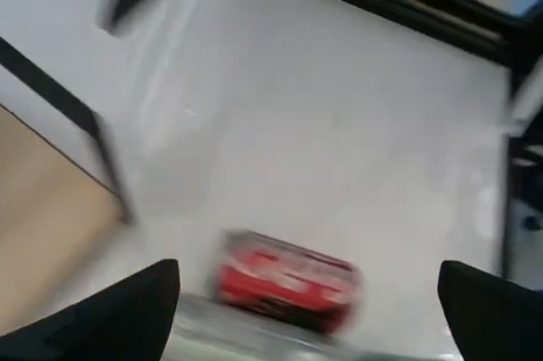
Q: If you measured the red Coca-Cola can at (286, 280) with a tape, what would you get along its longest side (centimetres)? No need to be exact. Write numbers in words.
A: eleven centimetres
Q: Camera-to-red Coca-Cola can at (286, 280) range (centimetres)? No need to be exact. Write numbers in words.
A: thirty centimetres
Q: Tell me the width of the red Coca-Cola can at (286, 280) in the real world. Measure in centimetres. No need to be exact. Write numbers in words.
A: six centimetres
